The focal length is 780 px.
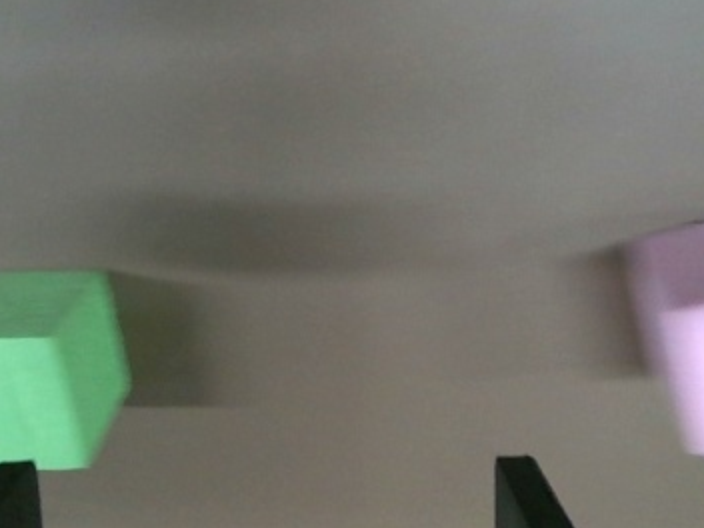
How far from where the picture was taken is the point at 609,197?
0.300 metres

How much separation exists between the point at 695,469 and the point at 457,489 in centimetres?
10.3

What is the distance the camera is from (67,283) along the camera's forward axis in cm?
32.4

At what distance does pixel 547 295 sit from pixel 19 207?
22.4 cm

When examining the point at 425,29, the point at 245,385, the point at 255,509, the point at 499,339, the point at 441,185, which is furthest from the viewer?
the point at 255,509

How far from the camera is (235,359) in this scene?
1.141 feet

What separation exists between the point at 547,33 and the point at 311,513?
9.70 inches

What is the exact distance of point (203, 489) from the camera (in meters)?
0.382

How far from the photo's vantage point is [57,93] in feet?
0.984

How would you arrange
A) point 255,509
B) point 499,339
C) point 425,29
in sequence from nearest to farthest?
point 425,29 < point 499,339 < point 255,509

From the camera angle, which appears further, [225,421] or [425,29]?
[225,421]

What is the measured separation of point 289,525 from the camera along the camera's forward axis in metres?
0.388

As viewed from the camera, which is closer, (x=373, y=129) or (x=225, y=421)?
(x=373, y=129)

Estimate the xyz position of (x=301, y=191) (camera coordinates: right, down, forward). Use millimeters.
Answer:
(-21, -30, 310)

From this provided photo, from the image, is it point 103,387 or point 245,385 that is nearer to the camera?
point 103,387

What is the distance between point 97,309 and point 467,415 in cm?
16.7

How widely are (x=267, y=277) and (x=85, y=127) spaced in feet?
0.318

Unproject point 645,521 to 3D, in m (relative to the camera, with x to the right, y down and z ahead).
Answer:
(0.131, 0.115, 0.365)

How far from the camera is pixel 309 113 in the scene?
0.968 ft

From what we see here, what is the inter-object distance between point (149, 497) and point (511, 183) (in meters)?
0.234

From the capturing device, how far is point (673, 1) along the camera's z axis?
0.266 metres

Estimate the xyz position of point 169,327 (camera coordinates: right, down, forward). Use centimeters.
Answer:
(-8.1, 2.7, 34.4)

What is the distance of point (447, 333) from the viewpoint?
1.093 feet
